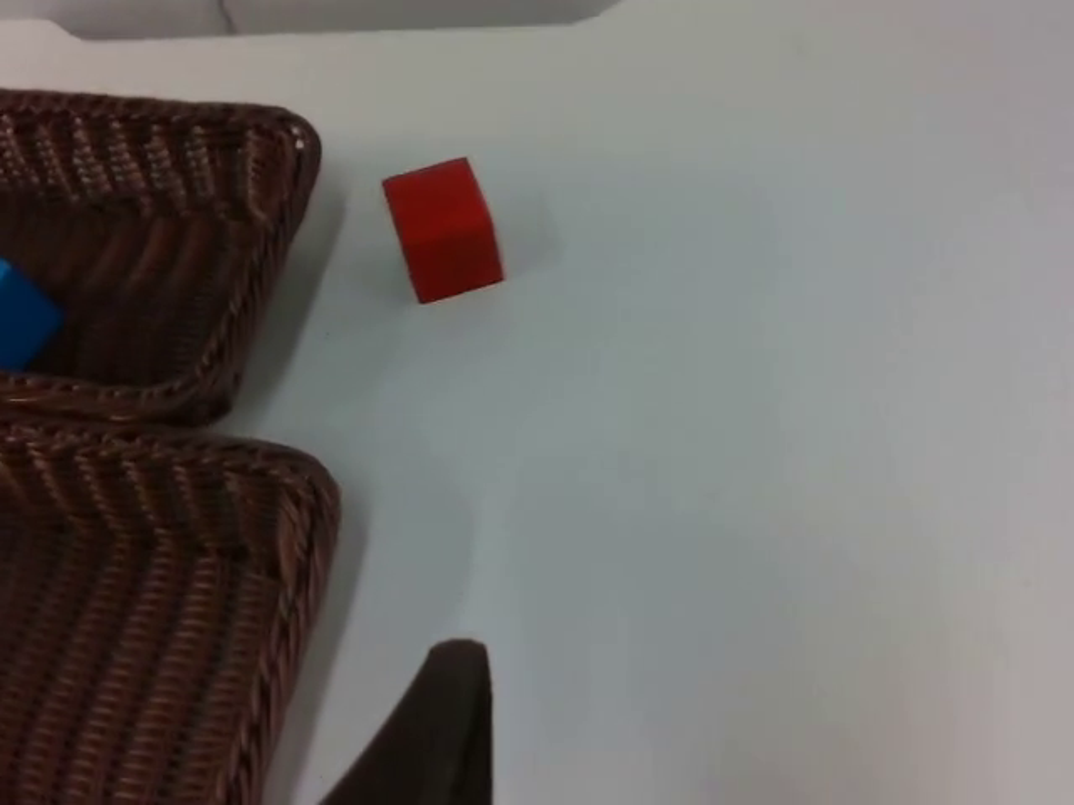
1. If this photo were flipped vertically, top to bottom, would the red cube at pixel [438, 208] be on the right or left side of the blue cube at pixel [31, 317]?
Right.
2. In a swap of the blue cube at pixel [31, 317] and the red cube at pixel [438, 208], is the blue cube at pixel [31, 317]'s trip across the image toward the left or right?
Right.
